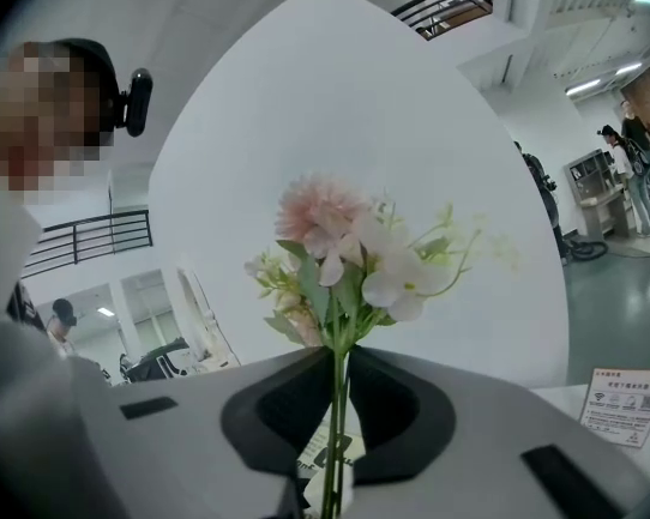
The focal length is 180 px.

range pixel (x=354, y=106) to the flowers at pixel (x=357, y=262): 38.2 centimeters
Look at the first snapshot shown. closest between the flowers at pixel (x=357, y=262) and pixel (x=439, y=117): The flowers at pixel (x=357, y=262)
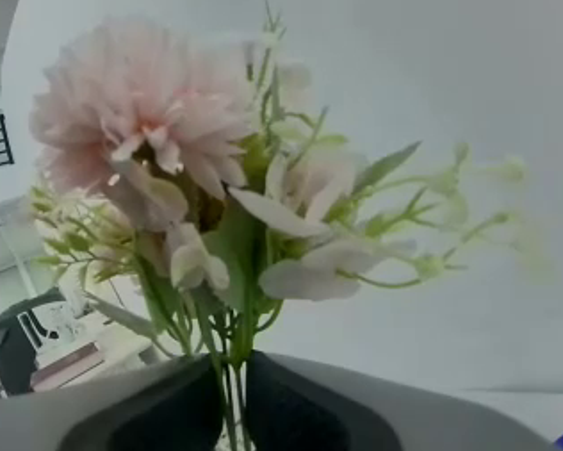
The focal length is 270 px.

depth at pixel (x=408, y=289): 31.2 centimeters
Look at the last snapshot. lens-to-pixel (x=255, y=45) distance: 29.0 centimeters
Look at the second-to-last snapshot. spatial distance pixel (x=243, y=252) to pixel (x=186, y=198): 77.0 centimeters
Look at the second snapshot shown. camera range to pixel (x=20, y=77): 115.5 centimeters
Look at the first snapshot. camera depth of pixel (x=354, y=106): 30.2 centimeters
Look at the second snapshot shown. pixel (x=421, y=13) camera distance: 20.4 centimeters
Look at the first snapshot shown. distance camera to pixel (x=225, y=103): 57.8 centimeters
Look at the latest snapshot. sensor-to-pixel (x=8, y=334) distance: 114.2 centimeters
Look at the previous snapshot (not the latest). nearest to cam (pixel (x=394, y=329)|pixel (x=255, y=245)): Pixel (x=394, y=329)
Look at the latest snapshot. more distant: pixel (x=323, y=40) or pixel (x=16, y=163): Pixel (x=16, y=163)
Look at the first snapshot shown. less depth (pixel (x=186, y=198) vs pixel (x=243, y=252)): Pixel (x=243, y=252)
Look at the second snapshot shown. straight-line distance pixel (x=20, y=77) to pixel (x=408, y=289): 235.7 centimeters
